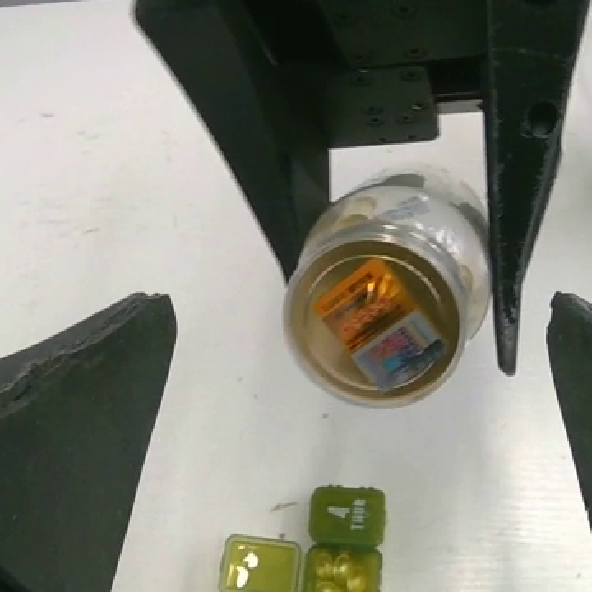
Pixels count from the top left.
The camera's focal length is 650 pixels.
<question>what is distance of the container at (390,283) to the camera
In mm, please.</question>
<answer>135 millimeters</answer>
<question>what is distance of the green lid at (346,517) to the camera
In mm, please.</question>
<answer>344 millimeters</answer>
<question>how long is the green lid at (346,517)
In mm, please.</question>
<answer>41 millimeters</answer>
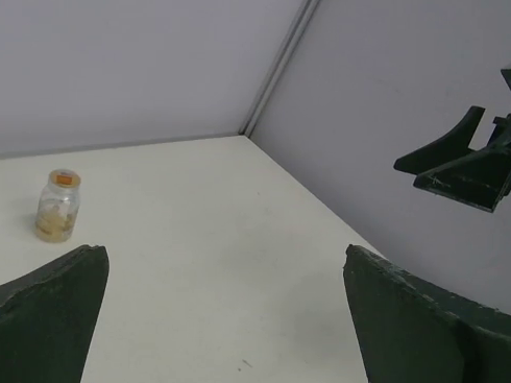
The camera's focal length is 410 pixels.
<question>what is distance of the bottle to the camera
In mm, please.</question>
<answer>519 millimeters</answer>
